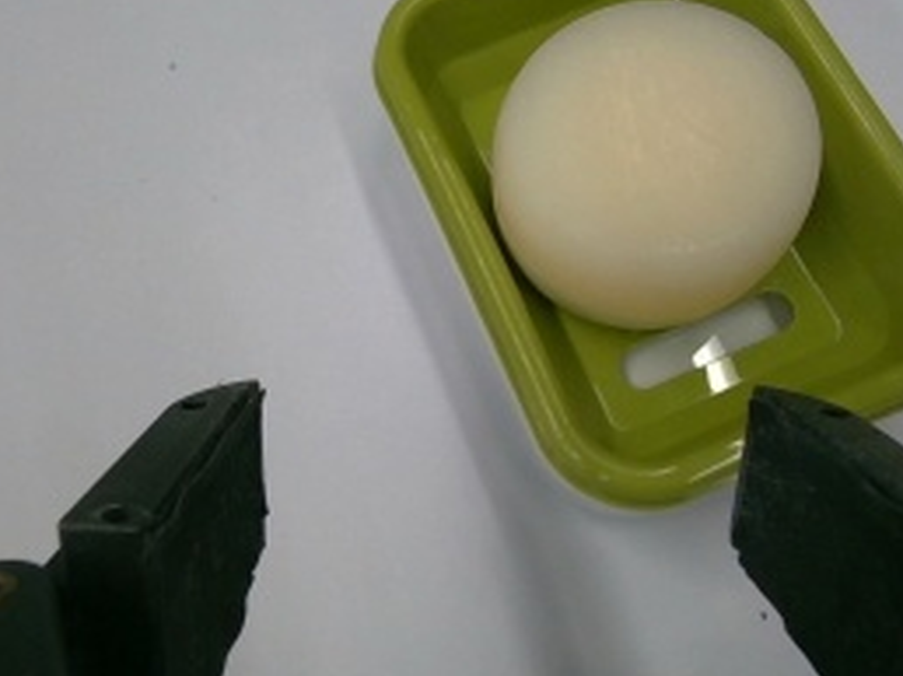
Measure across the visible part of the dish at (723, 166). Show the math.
Actual size ≈ 9.5 cm
Edge pixels: (465, 284), (873, 99)
Size in pixels = √((873 − 465)² + (284 − 99)²) = 448 px
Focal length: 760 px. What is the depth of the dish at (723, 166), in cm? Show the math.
Depth = focal length × actual size / size in pixels = 760 × 9.5 / 448 = 16.1 cm
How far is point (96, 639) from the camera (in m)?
0.068
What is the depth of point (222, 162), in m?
0.210
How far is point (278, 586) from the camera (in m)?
0.178
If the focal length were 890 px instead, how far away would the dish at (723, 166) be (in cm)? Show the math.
Depth = focal length × actual size / size in pixels = 890 × 9.5 / 448 = 18.9 cm
